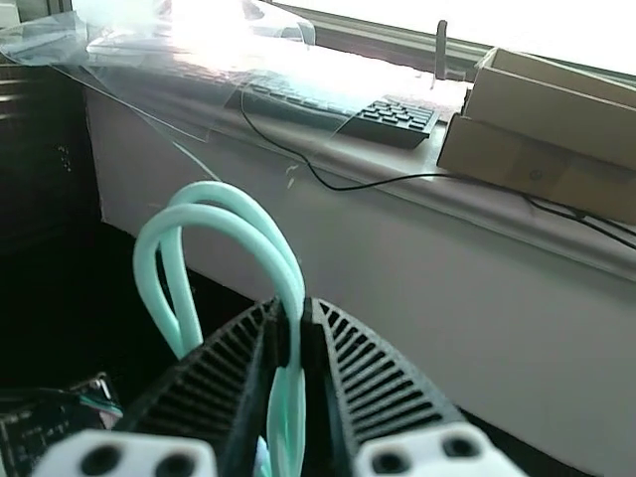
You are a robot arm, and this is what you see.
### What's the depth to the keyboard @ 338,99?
The distance between the lens and the keyboard @ 338,99 is 477 mm.

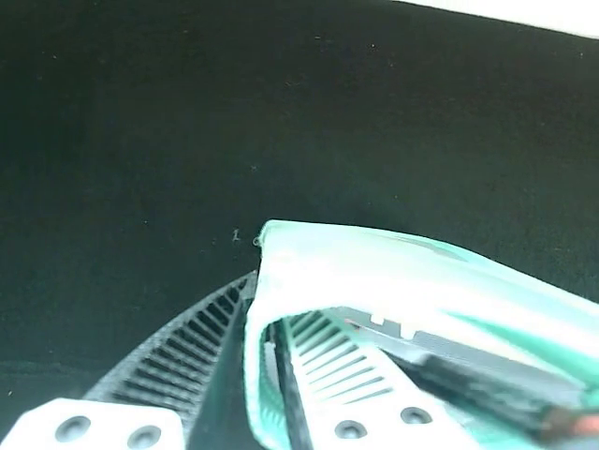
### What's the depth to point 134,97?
The distance between the lens and point 134,97 is 246 mm.

